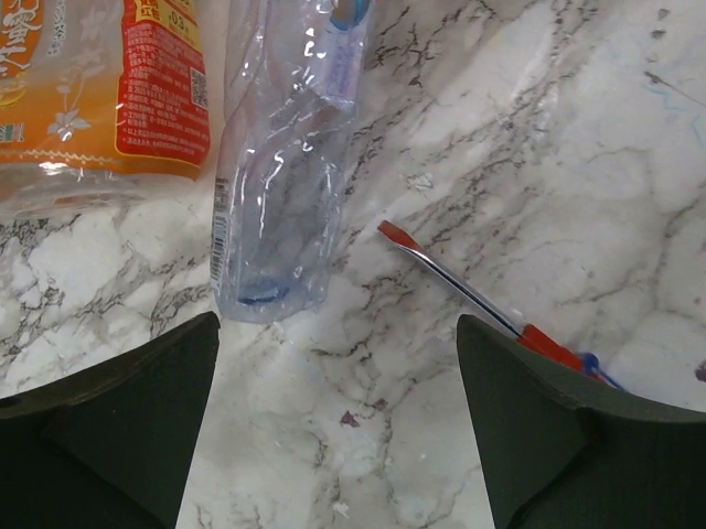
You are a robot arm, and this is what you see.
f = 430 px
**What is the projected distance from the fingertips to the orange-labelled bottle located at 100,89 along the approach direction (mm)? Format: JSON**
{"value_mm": 59}

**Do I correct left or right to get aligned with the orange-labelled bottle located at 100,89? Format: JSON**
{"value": "left"}

